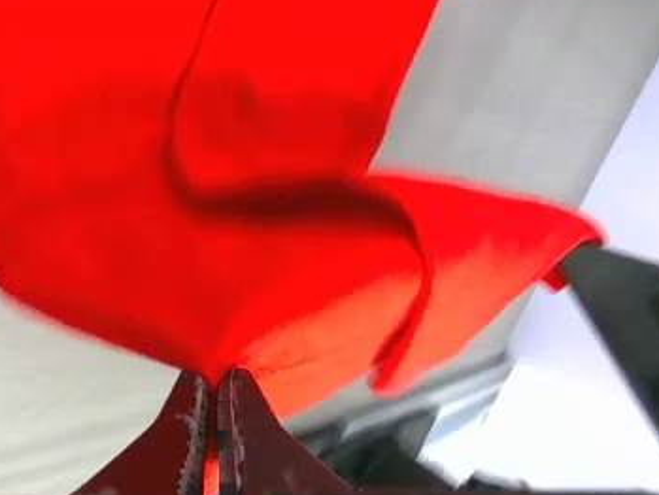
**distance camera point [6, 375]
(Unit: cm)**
23.4

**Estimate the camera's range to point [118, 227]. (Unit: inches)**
8.3

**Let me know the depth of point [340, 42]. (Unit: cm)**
28.6

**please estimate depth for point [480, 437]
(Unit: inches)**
33.9

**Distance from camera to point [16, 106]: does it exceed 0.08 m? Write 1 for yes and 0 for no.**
1

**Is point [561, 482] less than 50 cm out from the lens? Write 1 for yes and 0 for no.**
0

